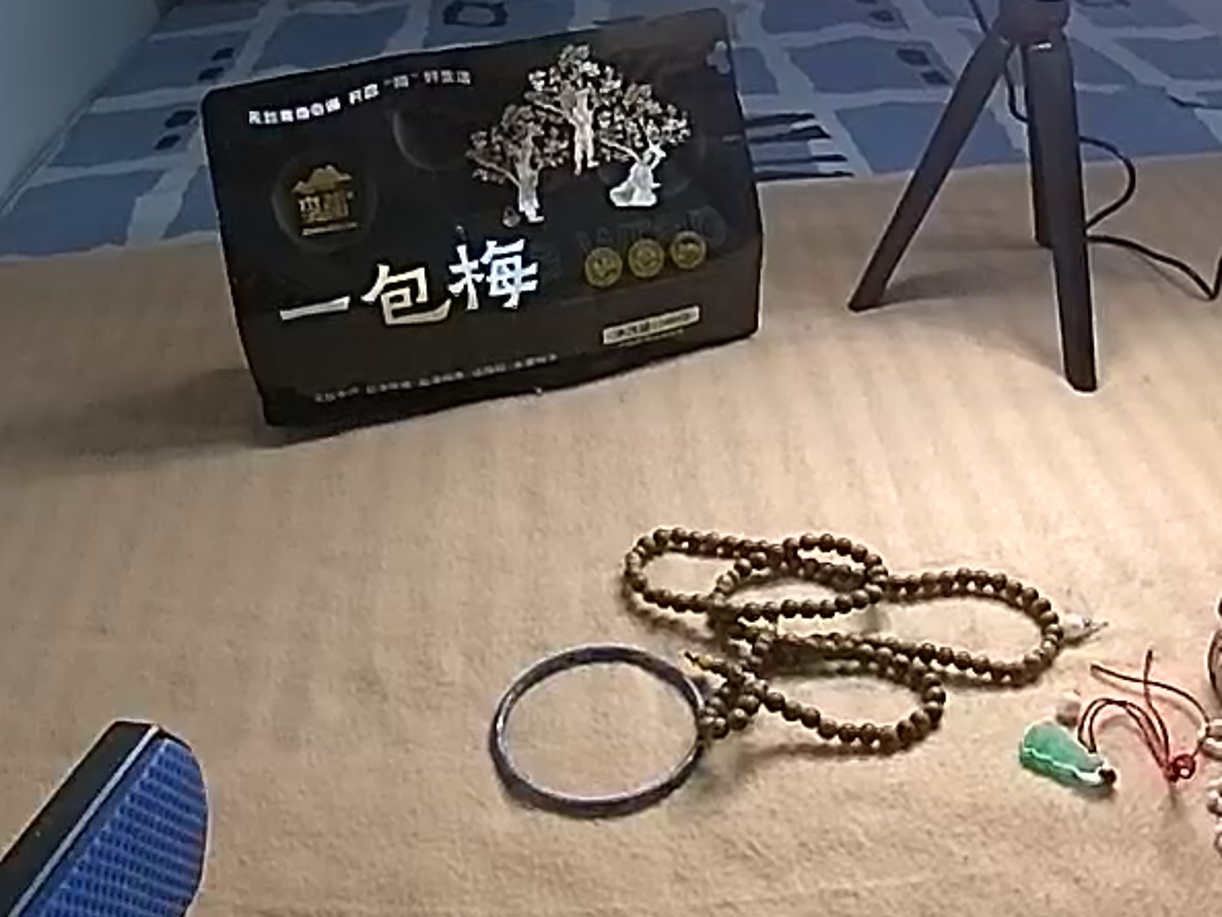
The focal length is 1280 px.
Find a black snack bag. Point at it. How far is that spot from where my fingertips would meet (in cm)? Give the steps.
Where the fingertips would meet: pixel (709, 714), depth ~ 13.1 cm
Black snack bag: pixel (454, 221), depth ~ 53.6 cm
Forward = object depth - fingertip depth = 53.6 - 13.1 = 40.5 cm
Right of the fingertips ~ -11.0 cm
Down from the fingertips ~ -10.4 cm
Total distance = sqrt(forward**2 + right**2 + down**2) = sqrt(40.5**2 + (-11.0)**2 + (-10.4)**2) = 43.2 cm
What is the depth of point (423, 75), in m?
0.519
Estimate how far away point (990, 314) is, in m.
0.622
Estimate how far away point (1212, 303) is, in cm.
62.9
